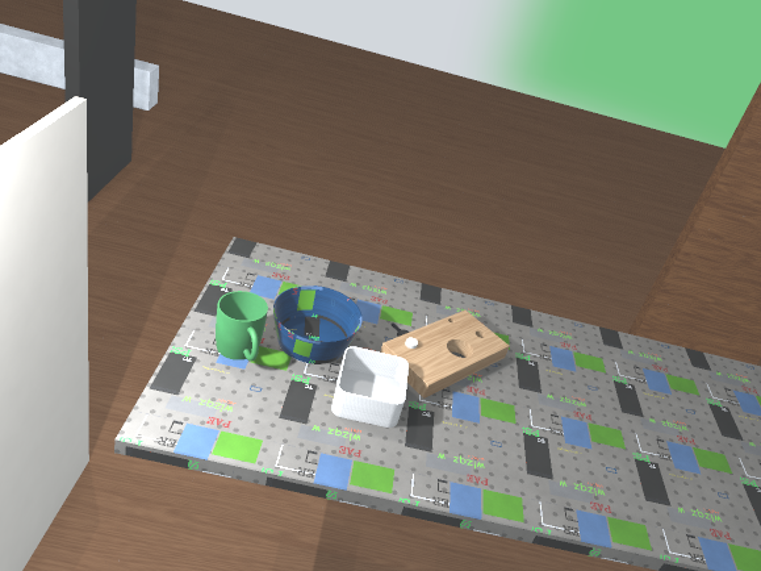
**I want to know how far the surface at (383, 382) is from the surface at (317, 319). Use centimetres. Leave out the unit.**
18.0

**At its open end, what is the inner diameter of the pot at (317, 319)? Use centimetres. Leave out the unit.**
14.6

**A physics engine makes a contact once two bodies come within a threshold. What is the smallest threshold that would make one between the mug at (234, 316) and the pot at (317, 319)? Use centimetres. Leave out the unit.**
1.5

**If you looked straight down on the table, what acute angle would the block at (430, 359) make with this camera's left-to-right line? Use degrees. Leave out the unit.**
41

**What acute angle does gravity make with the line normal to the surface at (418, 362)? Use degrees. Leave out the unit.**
0

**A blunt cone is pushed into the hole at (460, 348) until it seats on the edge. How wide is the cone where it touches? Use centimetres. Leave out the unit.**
4.9

